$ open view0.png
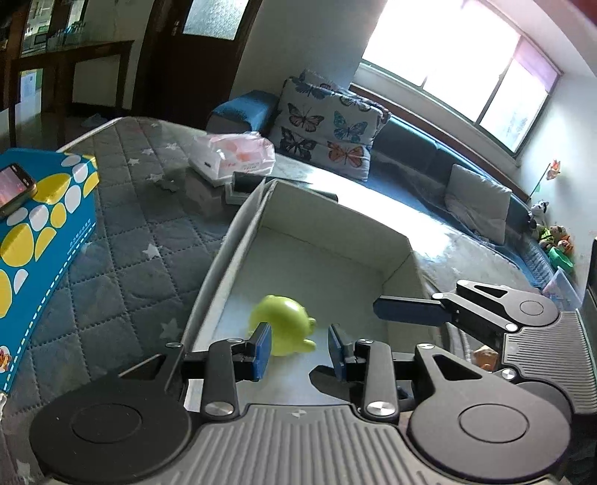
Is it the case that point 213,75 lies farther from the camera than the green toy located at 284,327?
Yes

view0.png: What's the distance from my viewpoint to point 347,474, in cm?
3.9

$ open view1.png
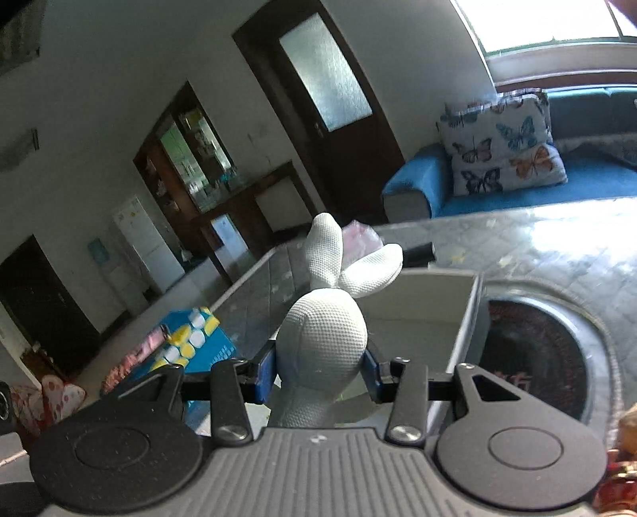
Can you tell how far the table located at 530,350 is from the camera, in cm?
21.8

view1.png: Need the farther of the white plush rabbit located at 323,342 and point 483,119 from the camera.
point 483,119

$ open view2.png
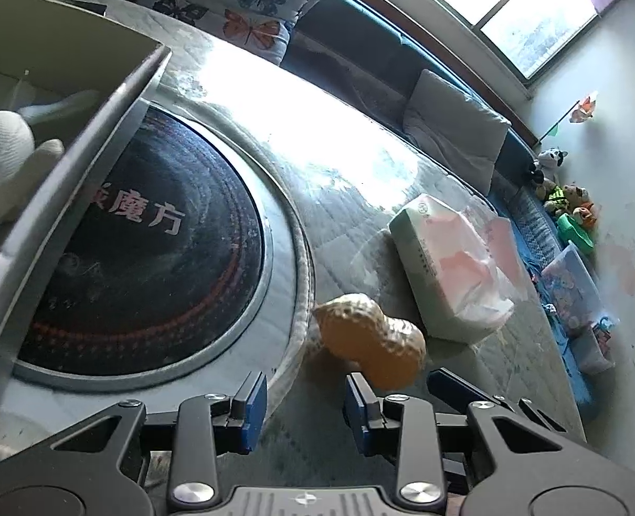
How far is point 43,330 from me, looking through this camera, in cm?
14.4

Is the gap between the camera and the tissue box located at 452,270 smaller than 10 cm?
No

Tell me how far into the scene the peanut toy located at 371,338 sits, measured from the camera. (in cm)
21.0

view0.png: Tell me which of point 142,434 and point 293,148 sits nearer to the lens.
point 142,434

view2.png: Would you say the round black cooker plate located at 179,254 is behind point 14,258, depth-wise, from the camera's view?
Yes

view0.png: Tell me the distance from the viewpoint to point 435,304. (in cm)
17.0

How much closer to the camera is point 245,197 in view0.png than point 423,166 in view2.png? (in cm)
21.1

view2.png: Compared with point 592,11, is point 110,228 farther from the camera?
No

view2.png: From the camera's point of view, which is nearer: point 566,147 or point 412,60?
point 412,60

